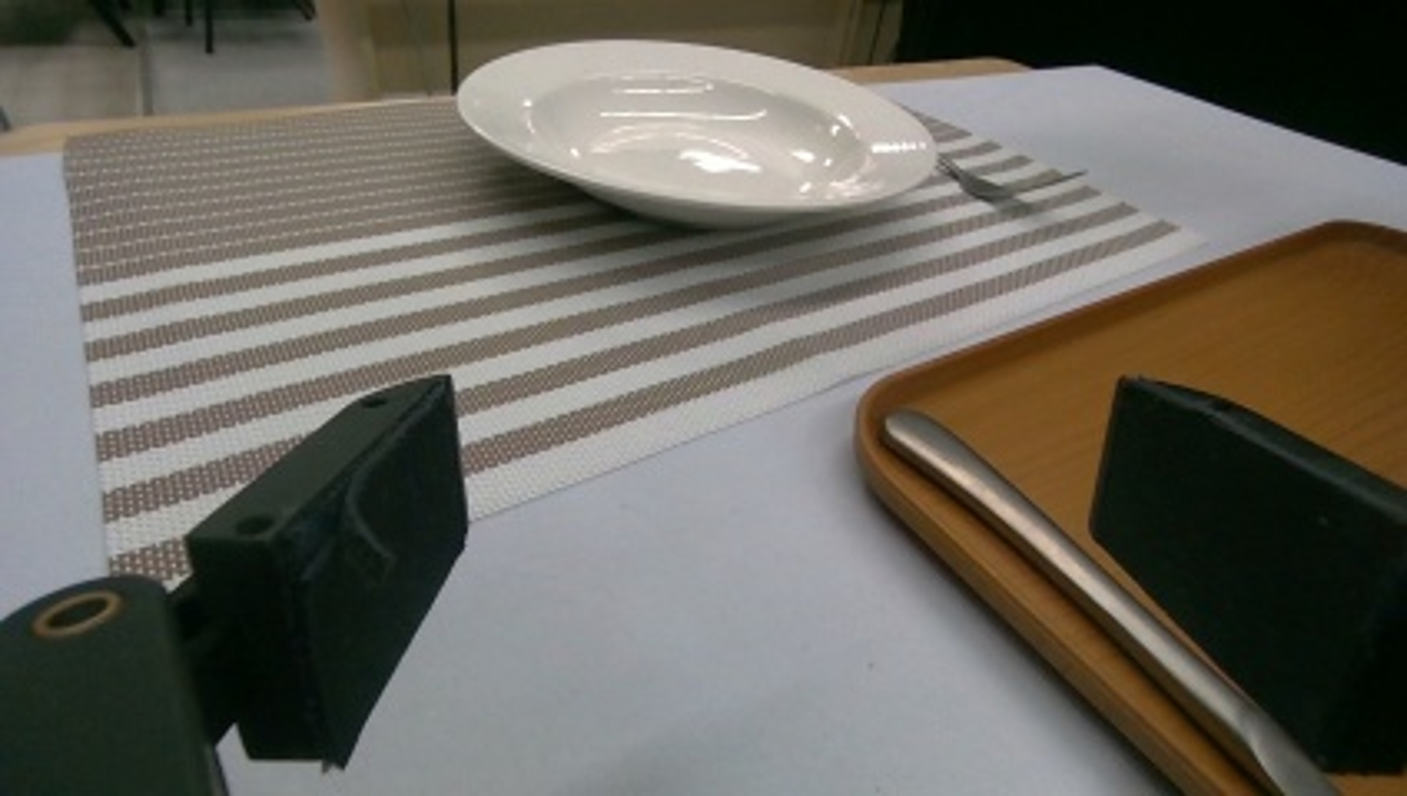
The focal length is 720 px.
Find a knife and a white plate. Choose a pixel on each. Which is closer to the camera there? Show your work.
Knife: at (1249, 734), depth ≈ 14.3 cm
White plate: at (715, 137), depth ≈ 37.7 cm
Depths: 14.3 < 37.7
Answer: knife
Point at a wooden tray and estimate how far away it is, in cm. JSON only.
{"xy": [1272, 330], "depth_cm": 29.2}
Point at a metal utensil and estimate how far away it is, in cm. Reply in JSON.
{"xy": [980, 187], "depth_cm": 38.5}
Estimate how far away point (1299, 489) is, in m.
0.071
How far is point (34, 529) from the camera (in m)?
0.158
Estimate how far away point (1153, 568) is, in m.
0.092
